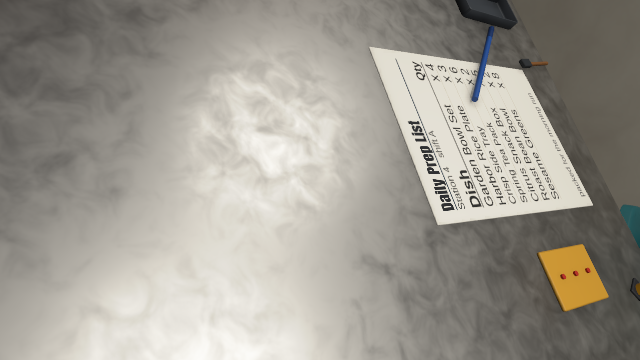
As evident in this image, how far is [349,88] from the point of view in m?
0.955

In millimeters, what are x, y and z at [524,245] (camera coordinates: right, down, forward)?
(444, 142, 995)

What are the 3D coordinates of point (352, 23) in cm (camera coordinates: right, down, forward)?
(7.5, -36.3, 106.4)

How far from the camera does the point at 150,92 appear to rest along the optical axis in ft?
2.371

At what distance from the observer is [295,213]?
75.0cm

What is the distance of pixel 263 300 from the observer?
656mm

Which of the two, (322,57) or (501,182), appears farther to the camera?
(501,182)

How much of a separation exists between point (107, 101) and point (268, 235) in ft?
1.023

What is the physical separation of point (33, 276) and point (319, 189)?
434 mm

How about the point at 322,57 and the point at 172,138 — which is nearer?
the point at 172,138

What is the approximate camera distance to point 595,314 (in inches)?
39.54

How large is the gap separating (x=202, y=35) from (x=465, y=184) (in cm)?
61.2

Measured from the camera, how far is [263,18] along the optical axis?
0.926m

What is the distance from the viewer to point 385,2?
1.174 meters

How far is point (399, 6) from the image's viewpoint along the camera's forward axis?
1.198 meters

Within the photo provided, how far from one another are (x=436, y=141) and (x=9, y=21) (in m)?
0.798

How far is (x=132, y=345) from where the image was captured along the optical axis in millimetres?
552

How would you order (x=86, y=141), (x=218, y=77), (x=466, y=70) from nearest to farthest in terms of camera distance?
(x=86, y=141)
(x=218, y=77)
(x=466, y=70)

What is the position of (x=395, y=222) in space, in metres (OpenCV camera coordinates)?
(0.139, 0.078, 0.846)

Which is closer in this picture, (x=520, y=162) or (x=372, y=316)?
(x=372, y=316)

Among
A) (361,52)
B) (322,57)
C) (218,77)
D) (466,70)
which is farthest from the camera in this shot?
(466,70)

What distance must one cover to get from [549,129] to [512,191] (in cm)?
33.5

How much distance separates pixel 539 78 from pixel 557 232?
55.0cm
